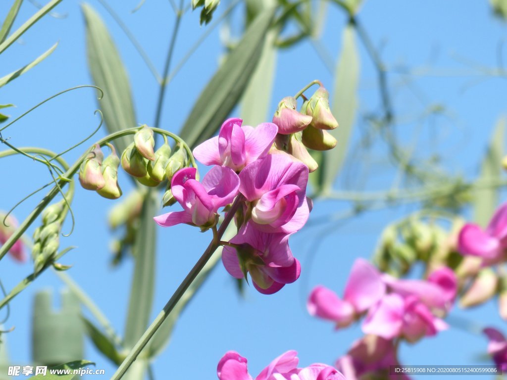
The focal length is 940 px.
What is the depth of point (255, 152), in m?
0.264
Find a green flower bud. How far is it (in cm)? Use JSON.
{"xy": [110, 176], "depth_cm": 28.1}
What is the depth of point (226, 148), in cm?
26.6
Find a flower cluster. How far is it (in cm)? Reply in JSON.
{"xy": [256, 199], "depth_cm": 25.6}
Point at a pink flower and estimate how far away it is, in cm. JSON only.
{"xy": [236, 145], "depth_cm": 26.1}
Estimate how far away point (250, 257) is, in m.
0.263
